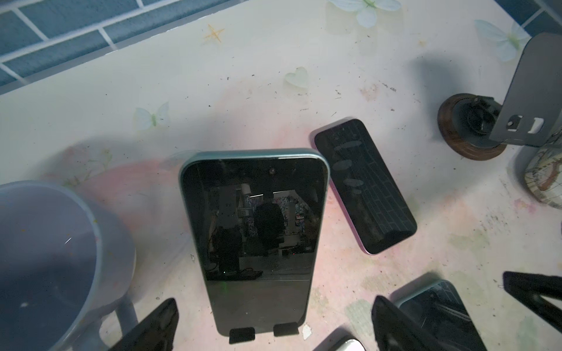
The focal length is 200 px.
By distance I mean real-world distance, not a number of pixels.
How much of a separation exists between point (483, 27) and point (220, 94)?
435 millimetres

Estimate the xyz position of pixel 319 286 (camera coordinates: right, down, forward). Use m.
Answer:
(0.049, 0.094, 0.210)

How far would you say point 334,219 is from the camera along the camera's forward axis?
0.229 metres

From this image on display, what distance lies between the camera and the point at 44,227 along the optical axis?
17.1 cm

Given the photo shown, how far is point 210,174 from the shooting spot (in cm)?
8.8

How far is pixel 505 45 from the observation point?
12.43 inches

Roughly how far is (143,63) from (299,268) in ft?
1.032

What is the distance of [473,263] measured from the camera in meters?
0.227

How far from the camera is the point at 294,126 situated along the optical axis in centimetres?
25.5

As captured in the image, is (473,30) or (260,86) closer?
(260,86)

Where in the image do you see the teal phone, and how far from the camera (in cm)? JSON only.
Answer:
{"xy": [255, 237], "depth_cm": 10.9}

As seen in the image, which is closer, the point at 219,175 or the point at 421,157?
the point at 219,175

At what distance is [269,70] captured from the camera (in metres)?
0.275

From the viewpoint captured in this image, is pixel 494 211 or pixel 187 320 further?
pixel 494 211

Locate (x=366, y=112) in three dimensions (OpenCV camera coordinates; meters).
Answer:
(0.126, -0.101, 0.267)

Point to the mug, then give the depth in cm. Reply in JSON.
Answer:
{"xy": [46, 258], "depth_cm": 18.5}

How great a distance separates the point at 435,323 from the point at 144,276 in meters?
0.305

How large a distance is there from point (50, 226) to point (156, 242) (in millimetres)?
85

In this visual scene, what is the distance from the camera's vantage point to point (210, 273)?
0.389 ft
